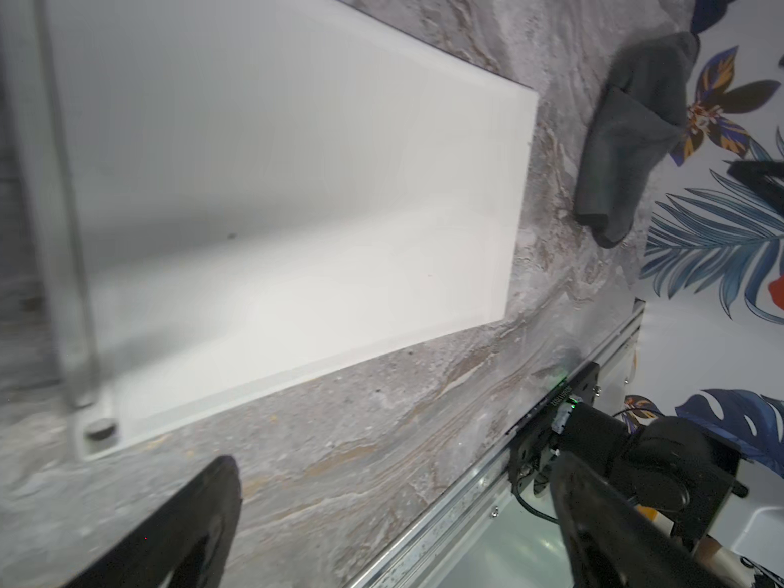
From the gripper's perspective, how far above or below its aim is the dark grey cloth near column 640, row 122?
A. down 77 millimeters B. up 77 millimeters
B

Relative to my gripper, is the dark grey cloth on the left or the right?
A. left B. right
B

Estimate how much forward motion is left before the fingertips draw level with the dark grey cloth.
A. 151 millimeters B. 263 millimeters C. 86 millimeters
B

